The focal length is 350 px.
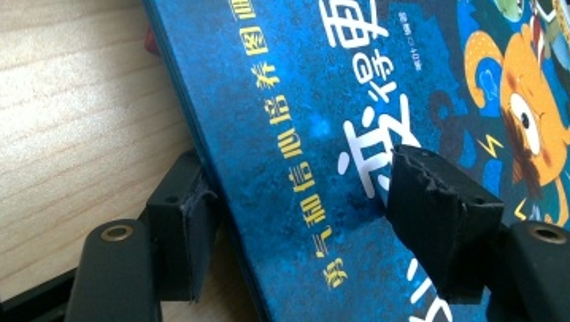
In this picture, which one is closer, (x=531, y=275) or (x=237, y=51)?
(x=531, y=275)

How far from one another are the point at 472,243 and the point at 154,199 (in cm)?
6.4

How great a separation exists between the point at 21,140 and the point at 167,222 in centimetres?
5.0

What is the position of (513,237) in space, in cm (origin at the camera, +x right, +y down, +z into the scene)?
(4.2, 1.4, 6.5)

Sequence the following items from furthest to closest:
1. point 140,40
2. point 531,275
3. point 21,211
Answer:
point 140,40 → point 21,211 → point 531,275

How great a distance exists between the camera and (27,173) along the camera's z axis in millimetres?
83

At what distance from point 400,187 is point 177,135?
67 mm

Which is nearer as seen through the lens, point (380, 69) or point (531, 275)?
point (531, 275)

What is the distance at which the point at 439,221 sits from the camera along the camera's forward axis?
0.249 feet

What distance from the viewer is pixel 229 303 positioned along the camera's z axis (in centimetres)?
10.8

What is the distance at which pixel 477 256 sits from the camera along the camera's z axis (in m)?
0.071

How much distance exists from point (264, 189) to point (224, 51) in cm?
3.5

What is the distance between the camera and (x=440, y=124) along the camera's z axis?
0.131 metres

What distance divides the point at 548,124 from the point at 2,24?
0.827ft

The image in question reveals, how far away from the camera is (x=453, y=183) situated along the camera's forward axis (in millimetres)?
76

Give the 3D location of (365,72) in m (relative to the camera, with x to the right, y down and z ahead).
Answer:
(0.024, -0.027, 0.106)

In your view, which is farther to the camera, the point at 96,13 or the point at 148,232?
the point at 96,13

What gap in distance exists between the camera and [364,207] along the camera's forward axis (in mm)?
99

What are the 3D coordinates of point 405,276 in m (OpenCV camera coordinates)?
(0.036, 0.035, 0.105)

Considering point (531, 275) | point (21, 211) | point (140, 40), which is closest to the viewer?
point (531, 275)

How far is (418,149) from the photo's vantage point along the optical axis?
0.096 metres

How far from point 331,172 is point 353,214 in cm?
1.4

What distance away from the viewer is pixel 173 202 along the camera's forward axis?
0.067 metres
